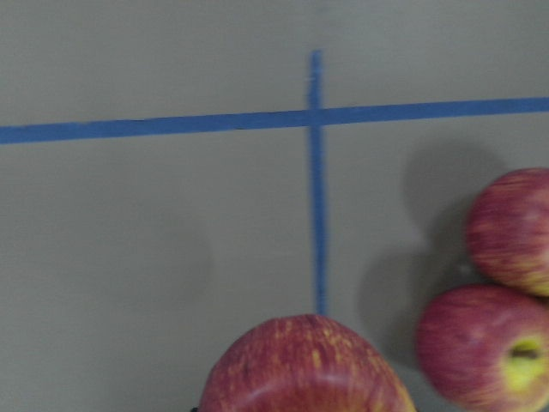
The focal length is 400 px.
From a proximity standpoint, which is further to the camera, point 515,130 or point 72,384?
point 515,130

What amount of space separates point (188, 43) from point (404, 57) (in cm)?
13.1

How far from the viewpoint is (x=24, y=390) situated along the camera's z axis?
22.4 cm

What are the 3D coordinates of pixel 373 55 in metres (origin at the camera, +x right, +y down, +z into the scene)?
(0.060, -0.093, 0.244)

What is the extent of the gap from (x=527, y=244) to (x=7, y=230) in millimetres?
276

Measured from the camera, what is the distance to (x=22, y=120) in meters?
0.219

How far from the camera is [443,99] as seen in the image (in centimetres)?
25.0

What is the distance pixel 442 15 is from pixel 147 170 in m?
0.205

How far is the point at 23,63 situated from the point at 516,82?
0.297 m

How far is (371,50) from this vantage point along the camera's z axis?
0.799 feet

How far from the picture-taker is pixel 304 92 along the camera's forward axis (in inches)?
9.44

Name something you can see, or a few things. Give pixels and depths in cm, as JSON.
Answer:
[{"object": "held apple", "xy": [304, 365], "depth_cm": 11.8}]

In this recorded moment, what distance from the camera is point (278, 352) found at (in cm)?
12.3

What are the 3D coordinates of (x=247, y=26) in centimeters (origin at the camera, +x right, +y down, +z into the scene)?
(-1.6, -10.7, 23.5)

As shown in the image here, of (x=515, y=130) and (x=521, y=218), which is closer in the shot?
(x=521, y=218)

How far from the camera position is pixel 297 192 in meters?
0.242

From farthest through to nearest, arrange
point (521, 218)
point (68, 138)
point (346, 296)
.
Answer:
point (346, 296) → point (68, 138) → point (521, 218)

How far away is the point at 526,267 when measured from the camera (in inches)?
8.01
